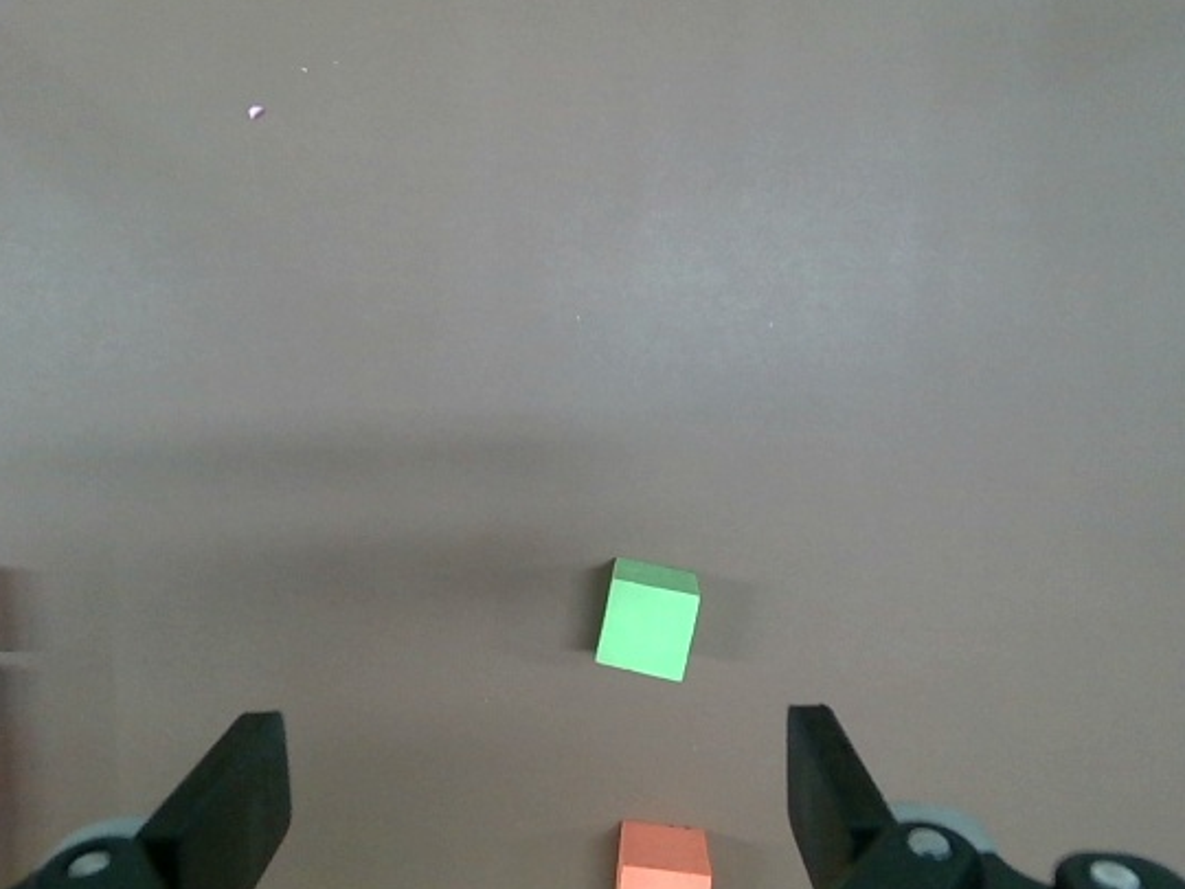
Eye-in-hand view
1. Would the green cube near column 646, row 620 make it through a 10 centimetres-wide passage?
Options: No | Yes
Yes
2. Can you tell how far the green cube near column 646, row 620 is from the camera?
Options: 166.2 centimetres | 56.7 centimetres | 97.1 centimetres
56.7 centimetres
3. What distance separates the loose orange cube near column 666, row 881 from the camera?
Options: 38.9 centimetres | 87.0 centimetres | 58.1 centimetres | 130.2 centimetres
58.1 centimetres
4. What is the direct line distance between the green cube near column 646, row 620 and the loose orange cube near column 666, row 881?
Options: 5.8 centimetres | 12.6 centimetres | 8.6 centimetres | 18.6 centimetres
18.6 centimetres
